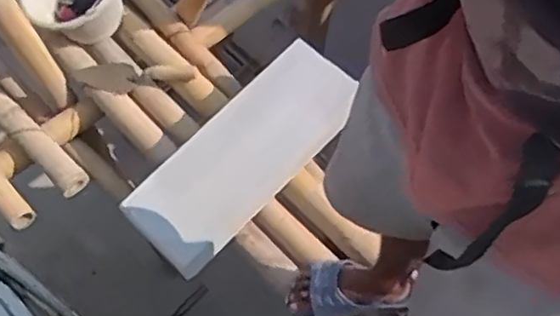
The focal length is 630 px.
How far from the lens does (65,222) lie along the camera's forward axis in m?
2.731

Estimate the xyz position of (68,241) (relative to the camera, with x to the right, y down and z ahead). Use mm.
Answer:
(-935, 367, 2731)

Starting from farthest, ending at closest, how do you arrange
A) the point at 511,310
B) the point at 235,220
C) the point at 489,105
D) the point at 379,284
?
the point at 235,220
the point at 379,284
the point at 511,310
the point at 489,105

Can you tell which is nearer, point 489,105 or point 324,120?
point 489,105

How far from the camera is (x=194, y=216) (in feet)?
4.081

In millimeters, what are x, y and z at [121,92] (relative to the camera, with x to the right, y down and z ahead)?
(-373, -153, 1463)

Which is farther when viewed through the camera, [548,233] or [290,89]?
[290,89]

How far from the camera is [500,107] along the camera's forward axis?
46.7 centimetres

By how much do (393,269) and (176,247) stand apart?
423 mm

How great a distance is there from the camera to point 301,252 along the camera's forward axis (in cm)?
131.4

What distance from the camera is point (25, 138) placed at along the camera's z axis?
4.746 ft

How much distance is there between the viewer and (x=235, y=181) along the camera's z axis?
1288 millimetres

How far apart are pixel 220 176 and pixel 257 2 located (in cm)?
59.4

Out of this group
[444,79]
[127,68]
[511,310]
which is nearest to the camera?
[444,79]

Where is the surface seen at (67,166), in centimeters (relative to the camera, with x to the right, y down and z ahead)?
(-48.8, 2.0, 142.2)

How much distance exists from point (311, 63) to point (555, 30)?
109.6cm

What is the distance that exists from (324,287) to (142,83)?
24.45 inches

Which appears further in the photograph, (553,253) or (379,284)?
(379,284)

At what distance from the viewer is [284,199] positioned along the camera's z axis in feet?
4.521

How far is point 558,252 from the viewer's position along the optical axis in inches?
21.27

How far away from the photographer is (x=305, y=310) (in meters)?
1.247

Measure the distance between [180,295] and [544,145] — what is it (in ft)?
8.277

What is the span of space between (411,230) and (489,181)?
357mm
